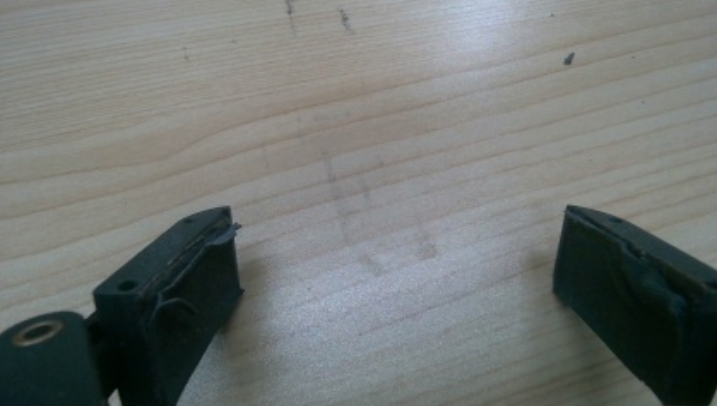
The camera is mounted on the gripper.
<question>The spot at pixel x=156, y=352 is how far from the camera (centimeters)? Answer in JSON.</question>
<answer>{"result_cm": 6.1}</answer>
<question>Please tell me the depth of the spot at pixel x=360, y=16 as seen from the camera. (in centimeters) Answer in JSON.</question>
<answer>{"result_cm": 15.3}</answer>
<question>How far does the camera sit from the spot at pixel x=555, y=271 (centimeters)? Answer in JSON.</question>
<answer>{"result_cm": 10.0}</answer>
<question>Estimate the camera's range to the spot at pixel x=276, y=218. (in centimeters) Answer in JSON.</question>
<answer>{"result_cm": 11.2}</answer>
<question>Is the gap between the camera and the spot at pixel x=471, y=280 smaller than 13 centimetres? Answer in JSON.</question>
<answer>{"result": true}</answer>
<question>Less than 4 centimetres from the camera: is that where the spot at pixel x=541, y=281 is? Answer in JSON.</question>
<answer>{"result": false}</answer>
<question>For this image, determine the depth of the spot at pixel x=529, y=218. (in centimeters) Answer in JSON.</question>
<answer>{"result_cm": 11.3}</answer>
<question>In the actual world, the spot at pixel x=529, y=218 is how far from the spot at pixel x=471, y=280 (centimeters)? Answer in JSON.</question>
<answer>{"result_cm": 2.8}</answer>
